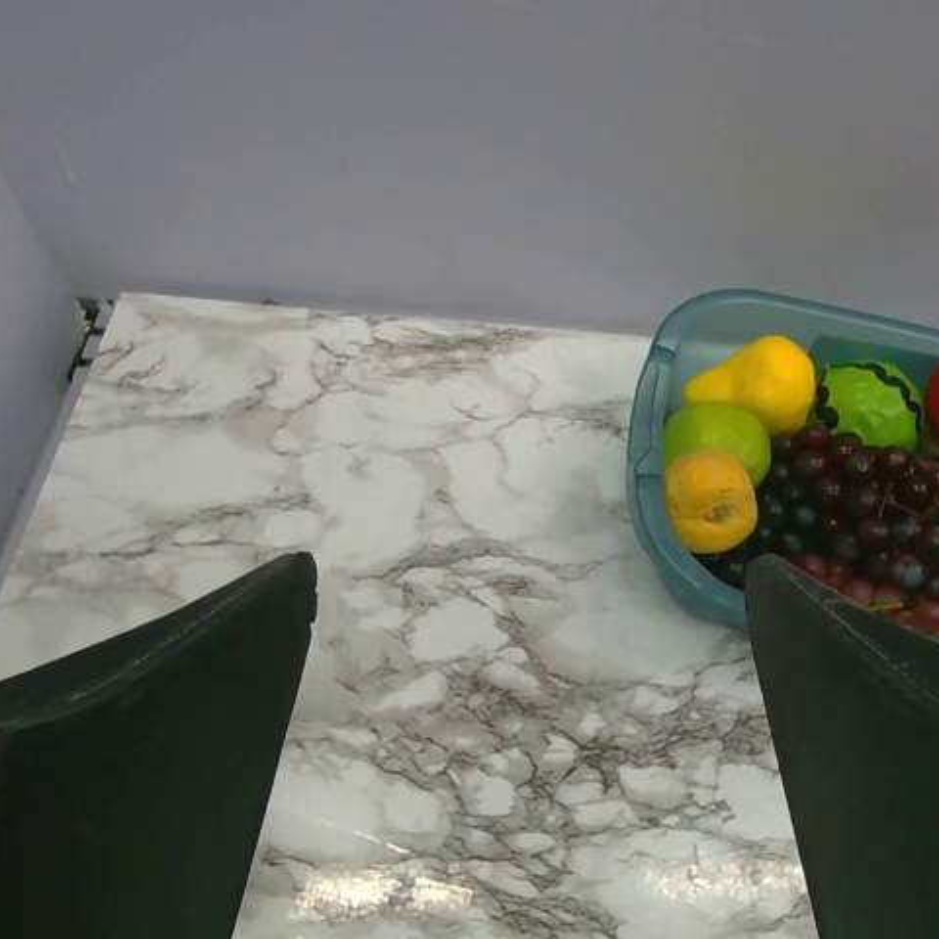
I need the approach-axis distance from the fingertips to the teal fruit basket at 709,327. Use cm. 34.8
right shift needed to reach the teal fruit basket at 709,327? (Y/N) Y.
